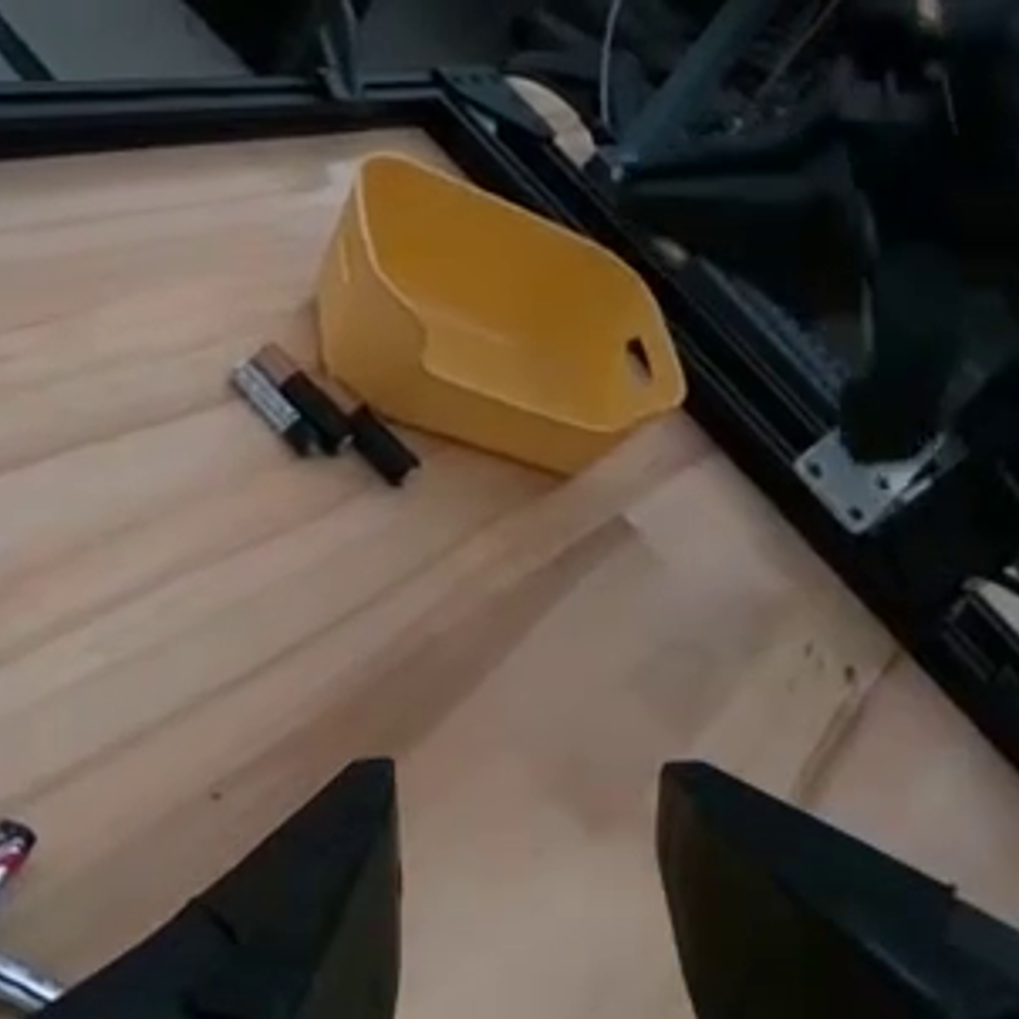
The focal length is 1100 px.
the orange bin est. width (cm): 16
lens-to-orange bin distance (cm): 52
